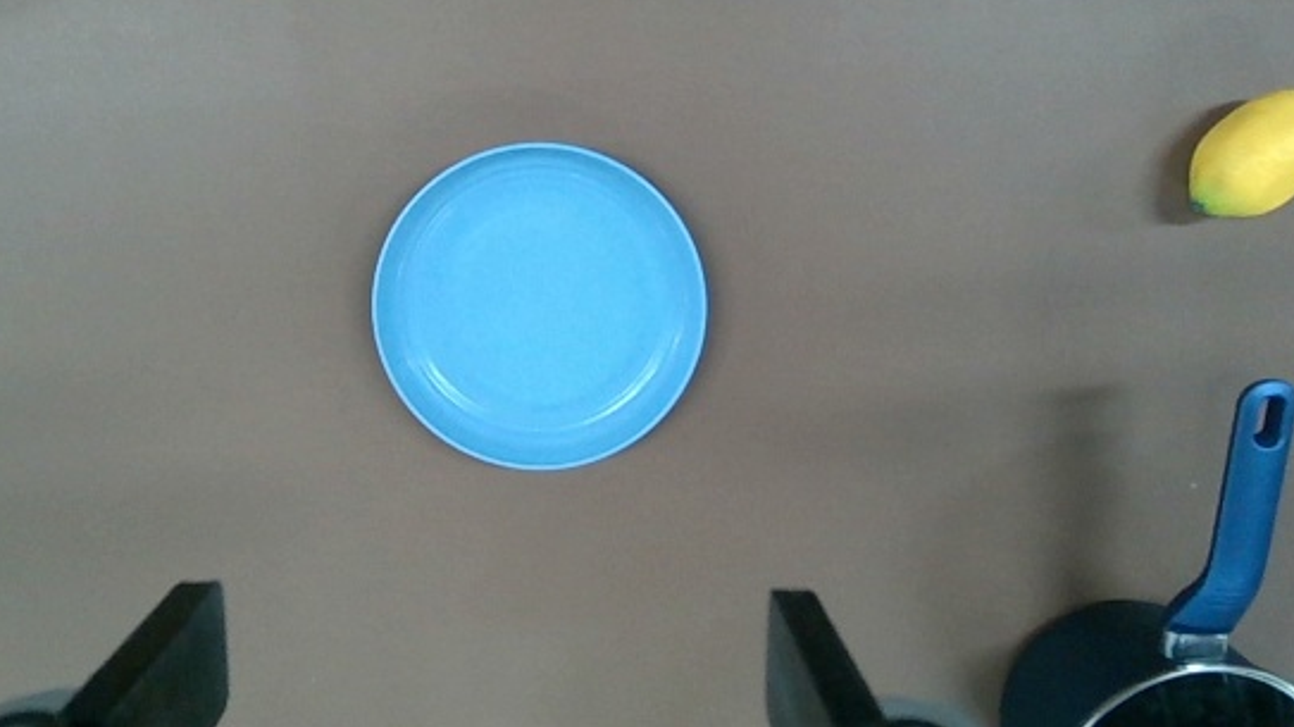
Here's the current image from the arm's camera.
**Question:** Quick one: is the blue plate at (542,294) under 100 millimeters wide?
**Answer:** no

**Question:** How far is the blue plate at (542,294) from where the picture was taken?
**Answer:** 0.559 meters

